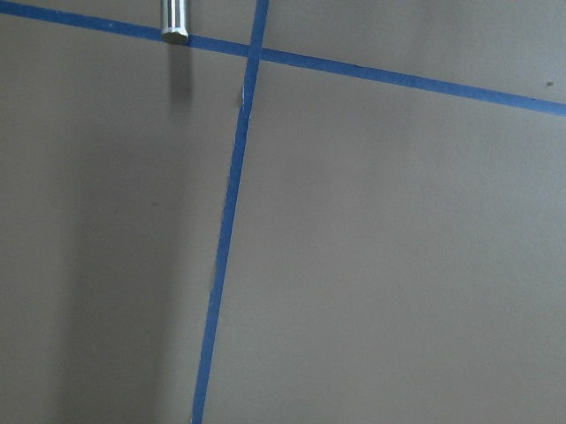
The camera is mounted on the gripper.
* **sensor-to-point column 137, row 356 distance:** 35 cm
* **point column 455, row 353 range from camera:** 37 cm
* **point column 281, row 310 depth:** 35 cm
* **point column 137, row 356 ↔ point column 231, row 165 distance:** 18 cm
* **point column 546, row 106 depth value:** 36 cm
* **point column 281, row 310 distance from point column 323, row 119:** 17 cm
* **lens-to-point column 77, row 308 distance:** 34 cm
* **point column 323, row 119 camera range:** 35 cm
